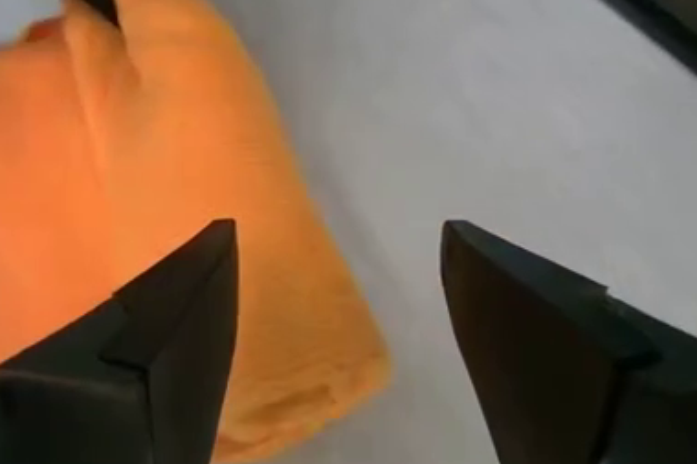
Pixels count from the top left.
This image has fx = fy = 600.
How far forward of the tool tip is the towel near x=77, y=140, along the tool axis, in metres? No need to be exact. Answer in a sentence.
The along-axis distance from the fingertips to the towel near x=77, y=140 works out to 0.09 m.

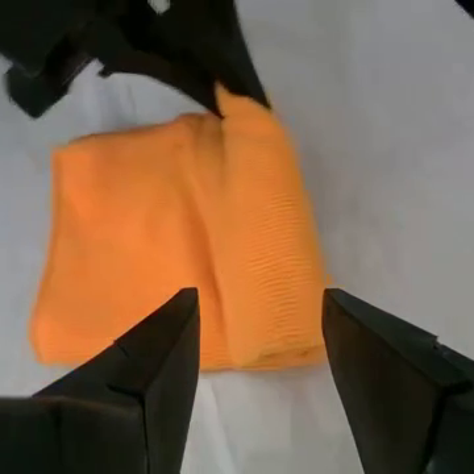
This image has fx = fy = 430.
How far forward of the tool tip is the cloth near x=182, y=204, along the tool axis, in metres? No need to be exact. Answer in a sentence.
The along-axis distance from the fingertips to the cloth near x=182, y=204 works out to 0.12 m.

